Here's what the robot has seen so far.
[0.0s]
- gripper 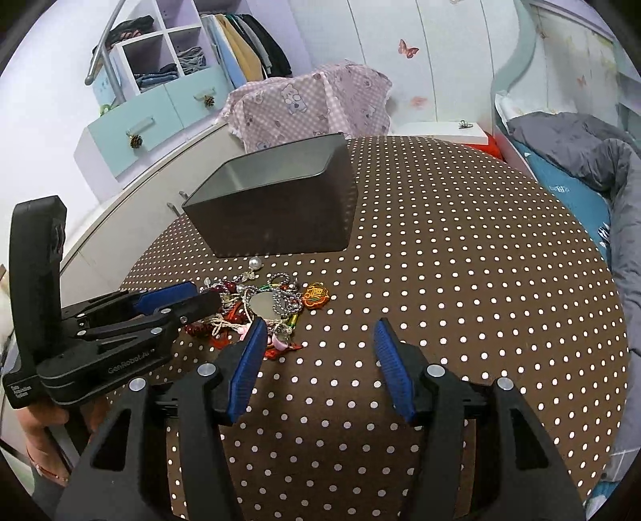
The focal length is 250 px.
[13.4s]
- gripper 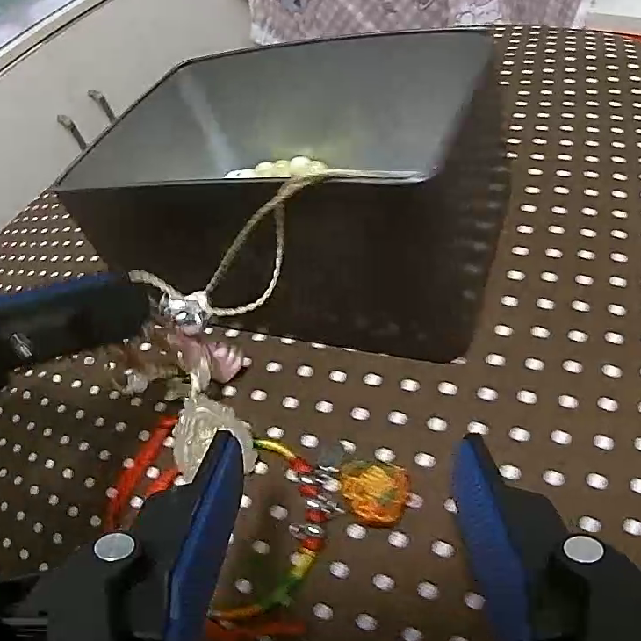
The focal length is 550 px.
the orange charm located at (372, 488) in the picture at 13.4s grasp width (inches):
0.7
